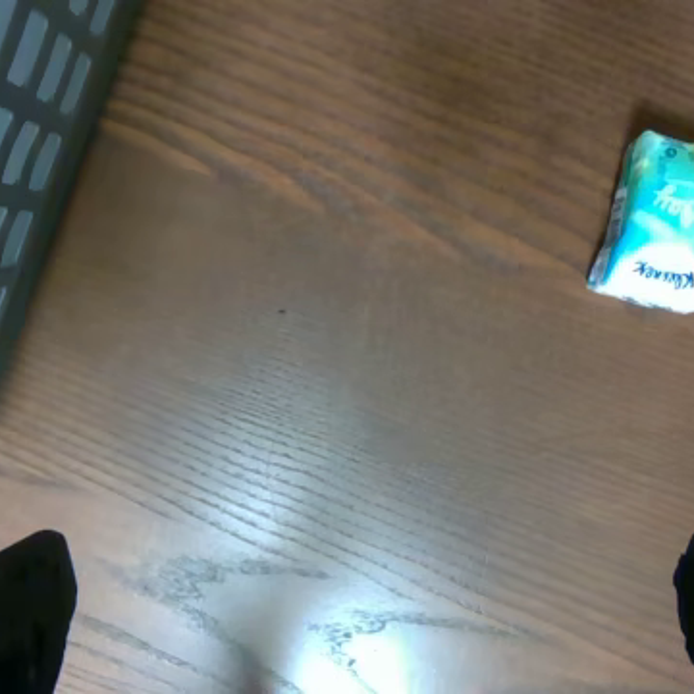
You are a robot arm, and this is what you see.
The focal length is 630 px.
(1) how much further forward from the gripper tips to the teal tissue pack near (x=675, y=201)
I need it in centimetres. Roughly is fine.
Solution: That'd be 21cm.
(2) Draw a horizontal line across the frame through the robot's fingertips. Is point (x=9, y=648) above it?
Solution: No.
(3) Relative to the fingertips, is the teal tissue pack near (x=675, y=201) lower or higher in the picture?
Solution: The teal tissue pack near (x=675, y=201) is higher in the picture.
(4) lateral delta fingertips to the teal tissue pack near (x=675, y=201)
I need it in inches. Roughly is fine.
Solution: About 5in to the right.
